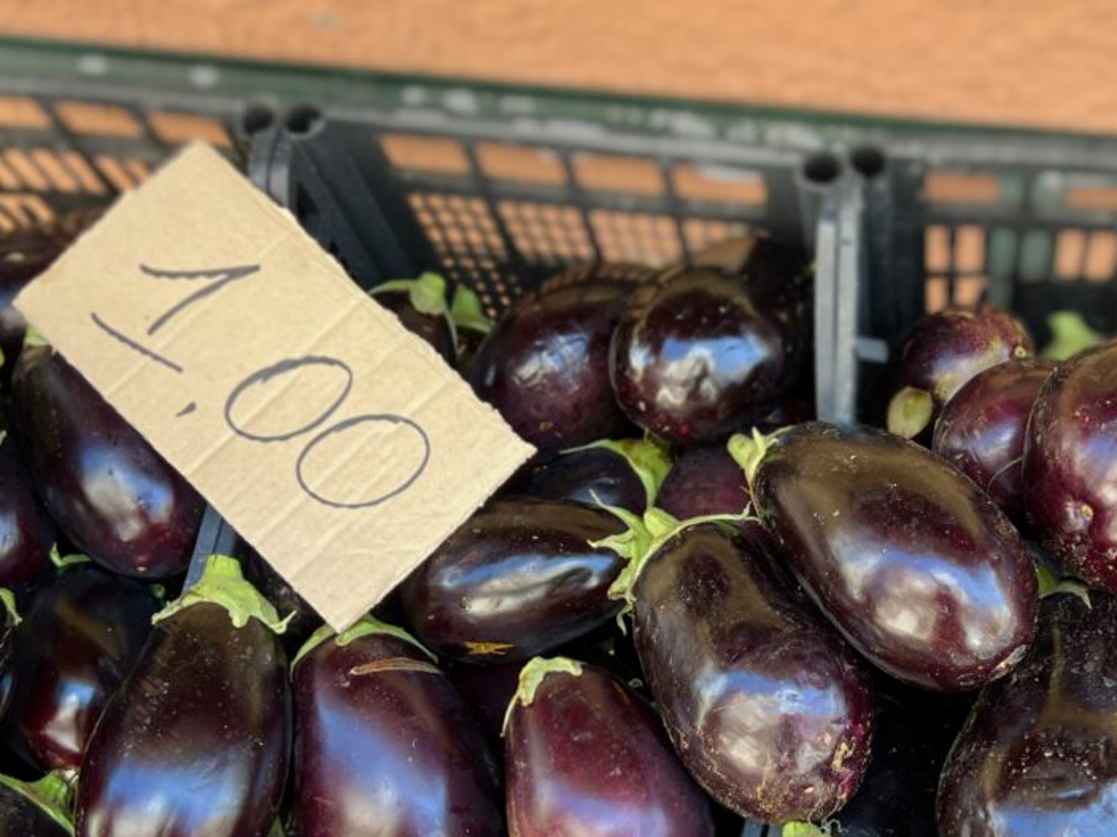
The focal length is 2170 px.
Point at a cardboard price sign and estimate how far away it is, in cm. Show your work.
Location: (270, 385)
Opposite edges: (100, 223), (442, 540)
Apparent span = sqrt((442 - 100)**2 + (540 - 223)**2) = 466 px
Actual span ~ 21.4 cm
Distance = focal length * actual span / apparent span = 2170 * 21.4 / 466 = 99.7 cm
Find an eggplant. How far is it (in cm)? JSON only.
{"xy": [1071, 791], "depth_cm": 81.4}
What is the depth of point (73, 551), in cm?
104.9
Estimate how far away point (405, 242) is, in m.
1.17
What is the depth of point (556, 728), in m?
0.90
